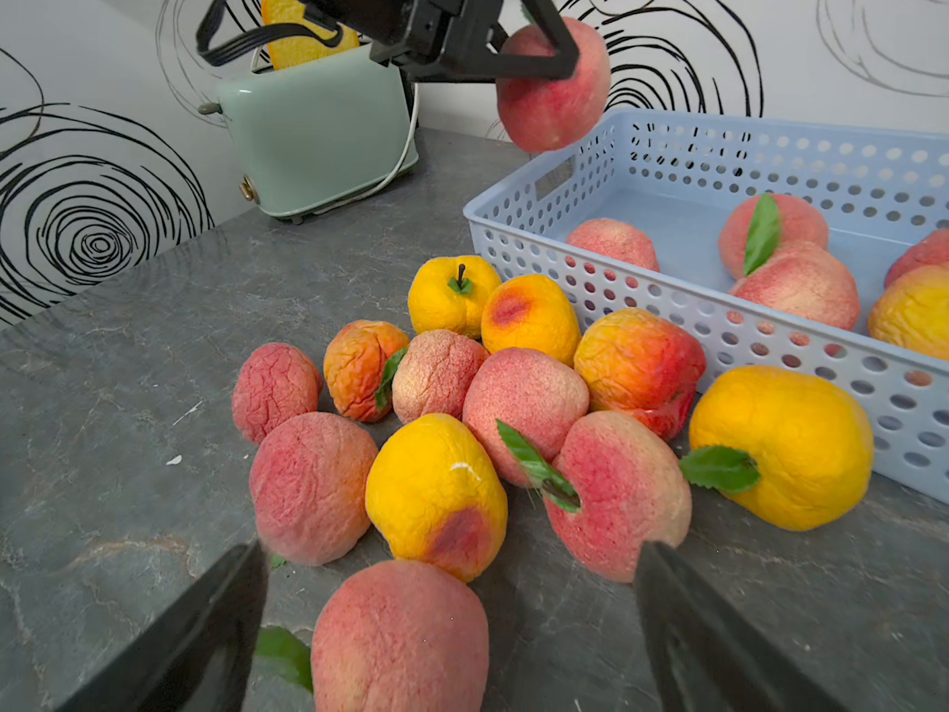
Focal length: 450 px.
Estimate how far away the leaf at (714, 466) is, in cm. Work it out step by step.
True size ≈ 3.8 cm
Edge pixels: (681, 459), (759, 477)
Apparent size = √((759 - 681)² + (477 - 459)²) = 80 px
Distance = focal length × true size / apparent size = 450 × 3.8 / 80 = 21.4 cm
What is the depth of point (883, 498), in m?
0.230
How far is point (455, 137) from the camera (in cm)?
76.6
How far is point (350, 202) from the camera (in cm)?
62.0
